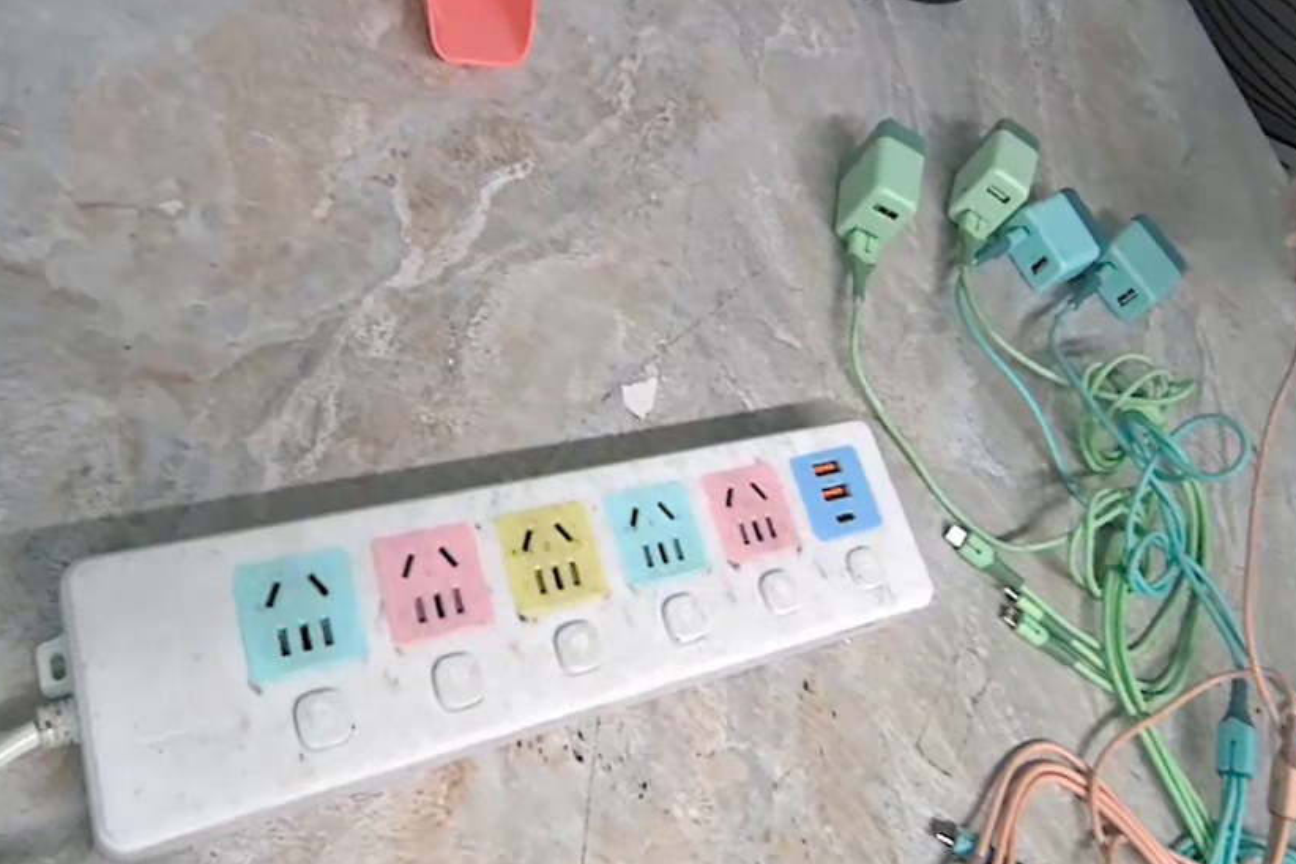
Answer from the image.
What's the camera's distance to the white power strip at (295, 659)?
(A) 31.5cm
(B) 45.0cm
A

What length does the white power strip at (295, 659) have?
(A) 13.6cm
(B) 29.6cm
B

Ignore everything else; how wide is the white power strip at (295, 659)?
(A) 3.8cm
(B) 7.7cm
B

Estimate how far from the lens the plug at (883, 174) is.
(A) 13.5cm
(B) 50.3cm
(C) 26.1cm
B

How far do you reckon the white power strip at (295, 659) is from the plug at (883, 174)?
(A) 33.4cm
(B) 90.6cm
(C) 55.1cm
A

